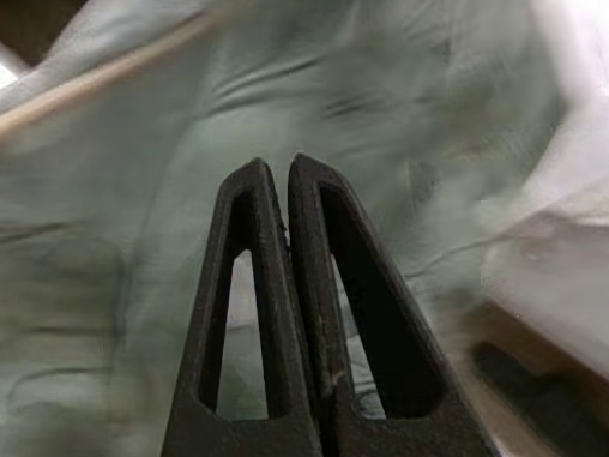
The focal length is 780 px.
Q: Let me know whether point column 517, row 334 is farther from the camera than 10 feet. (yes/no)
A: no
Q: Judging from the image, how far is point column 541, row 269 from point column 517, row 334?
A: about 1.2 feet
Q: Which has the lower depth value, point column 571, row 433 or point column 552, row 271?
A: point column 552, row 271
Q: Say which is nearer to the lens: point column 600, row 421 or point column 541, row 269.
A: point column 541, row 269
